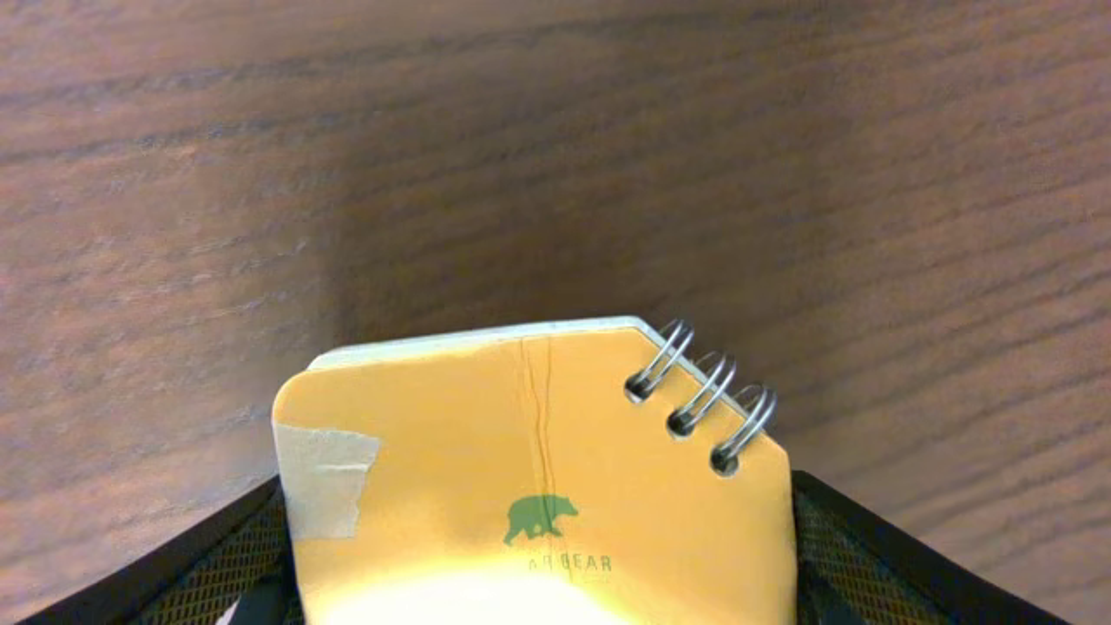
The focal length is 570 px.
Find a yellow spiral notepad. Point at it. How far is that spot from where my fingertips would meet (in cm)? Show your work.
Where the fingertips would meet: pixel (549, 516), depth ≈ 9.5 cm
Yellow spiral notepad: pixel (507, 500), depth ≈ 8.2 cm
Forward = object depth - fingertip depth = 8.2 - 9.5 = -1.3 cm
Right of the fingertips ≈ -0.6 cm
Down from the fingertips ≈ -0.7 cm
Total distance = √(forward² + right² + down²) = √((-1.3)² + (-0.6)² + (-0.7)²) = 1.6 cm
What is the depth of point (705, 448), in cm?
8.5
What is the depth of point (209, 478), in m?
0.105
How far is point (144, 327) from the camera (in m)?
0.102
